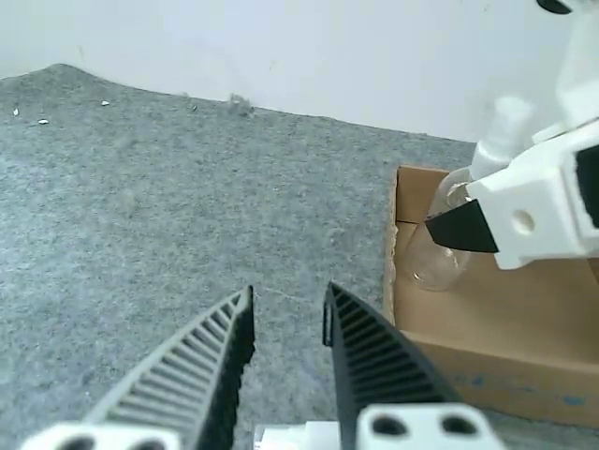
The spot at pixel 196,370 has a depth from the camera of nine centimetres.
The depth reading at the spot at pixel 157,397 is nine centimetres.
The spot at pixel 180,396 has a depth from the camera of nine centimetres.
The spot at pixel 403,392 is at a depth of nine centimetres.
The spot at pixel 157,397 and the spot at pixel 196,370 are one centimetre apart.
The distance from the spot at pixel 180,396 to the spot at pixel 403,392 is five centimetres.
